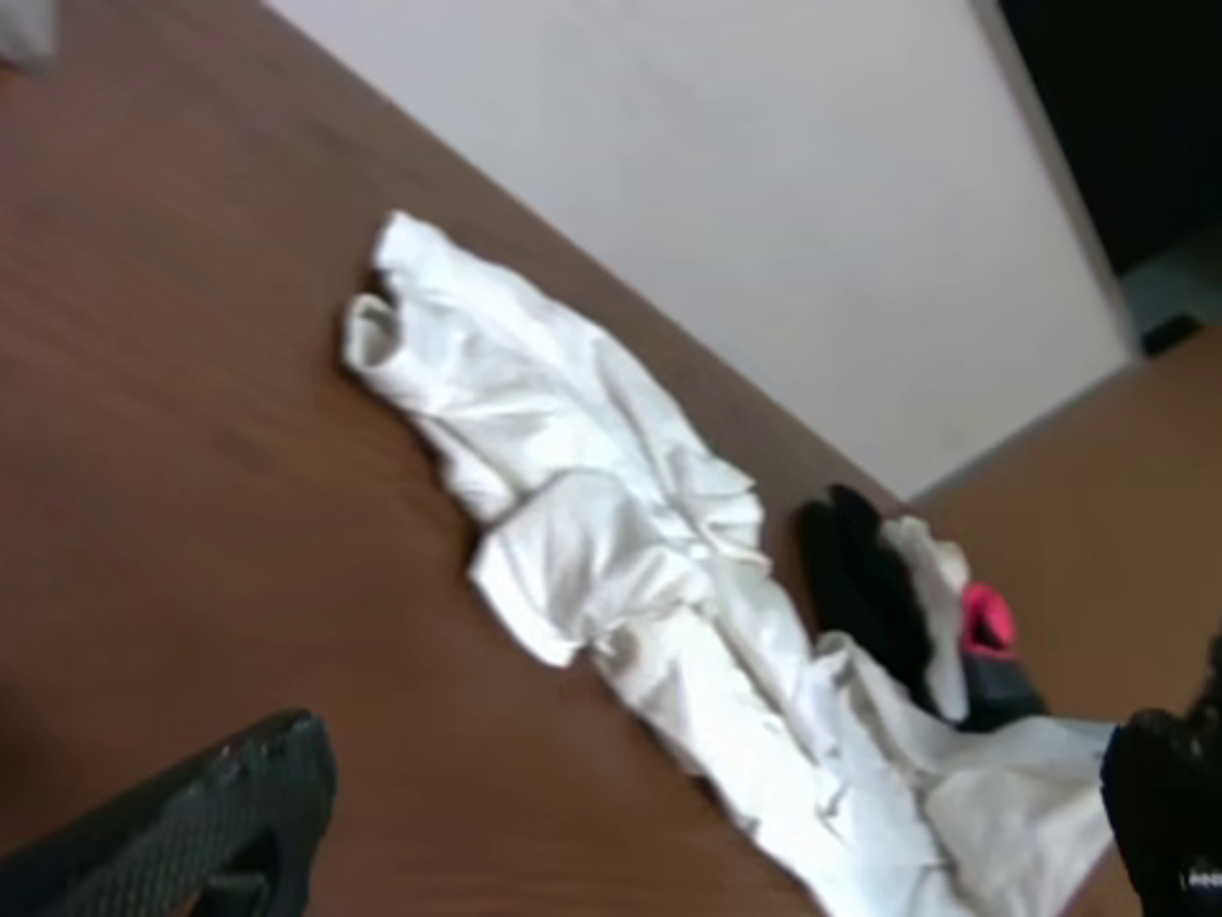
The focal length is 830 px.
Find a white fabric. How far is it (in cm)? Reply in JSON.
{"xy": [935, 561], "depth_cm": 74.2}
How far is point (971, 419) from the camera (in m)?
1.073
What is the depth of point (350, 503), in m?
0.325
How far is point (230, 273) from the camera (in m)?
0.342
